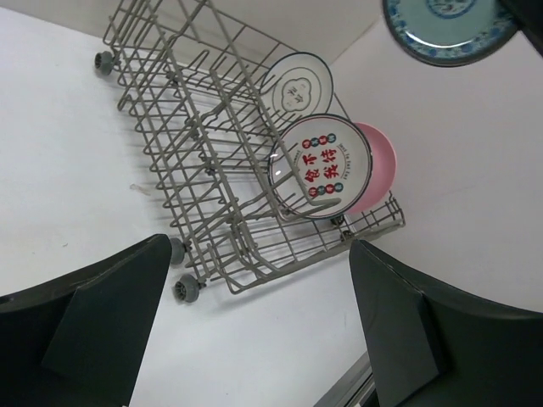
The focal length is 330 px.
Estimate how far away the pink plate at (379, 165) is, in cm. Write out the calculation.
Actual size ≈ 16.7 cm
Opposite edges: (369, 208), (377, 129)
Apparent size = sqrt((377 - 369)^2 + (208 - 129)^2) = 79 px
Distance = focal length * actual size / apparent size = 330 * 16.7 / 79 = 69.8 cm
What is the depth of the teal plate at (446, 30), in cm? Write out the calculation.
Actual size ≈ 11.7 cm
Opposite edges: (391, 33), (515, 33)
Apparent size = 515 - 391 = 124 px
Distance = focal length * actual size / apparent size = 330 * 11.7 / 124 = 31.1 cm
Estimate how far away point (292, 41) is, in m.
0.788
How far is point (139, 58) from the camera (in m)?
0.547
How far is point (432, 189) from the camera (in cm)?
81.5
